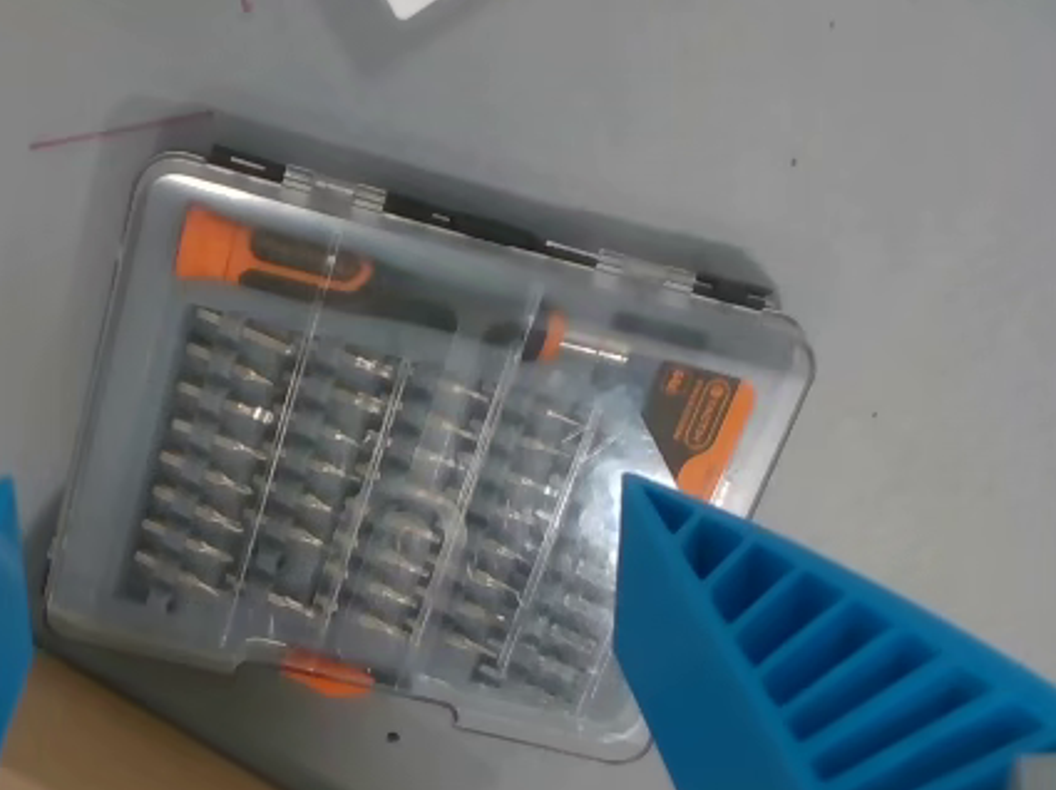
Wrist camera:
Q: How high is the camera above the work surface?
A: 37.3 cm
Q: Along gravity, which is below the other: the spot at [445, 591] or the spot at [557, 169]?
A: The spot at [557, 169]
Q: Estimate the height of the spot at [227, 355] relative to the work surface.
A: 1.7 cm
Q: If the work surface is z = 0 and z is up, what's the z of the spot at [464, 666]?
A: 2.1 cm
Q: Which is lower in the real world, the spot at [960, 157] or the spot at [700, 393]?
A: The spot at [960, 157]
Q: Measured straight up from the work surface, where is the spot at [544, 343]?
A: 2.0 cm
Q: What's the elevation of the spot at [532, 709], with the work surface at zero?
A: 2.2 cm
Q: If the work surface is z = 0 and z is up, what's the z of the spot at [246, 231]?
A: 1.9 cm
